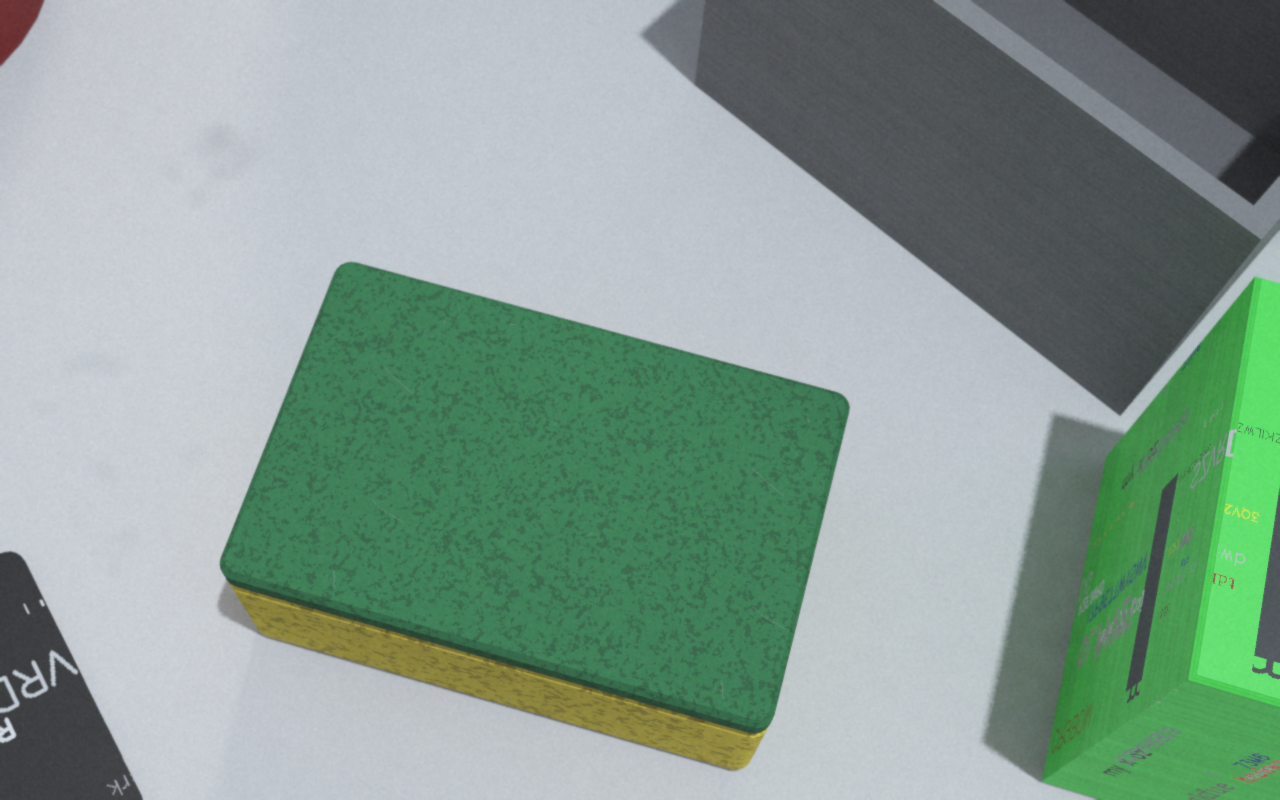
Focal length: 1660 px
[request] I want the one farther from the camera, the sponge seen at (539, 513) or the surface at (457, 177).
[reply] The surface at (457, 177)
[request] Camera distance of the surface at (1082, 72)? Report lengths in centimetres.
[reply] 33.9 centimetres
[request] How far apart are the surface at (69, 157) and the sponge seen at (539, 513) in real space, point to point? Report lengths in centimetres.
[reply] 13.2 centimetres
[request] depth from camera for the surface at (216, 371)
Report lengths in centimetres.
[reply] 30.8 centimetres
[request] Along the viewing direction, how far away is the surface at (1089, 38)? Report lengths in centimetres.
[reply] 34.2 centimetres
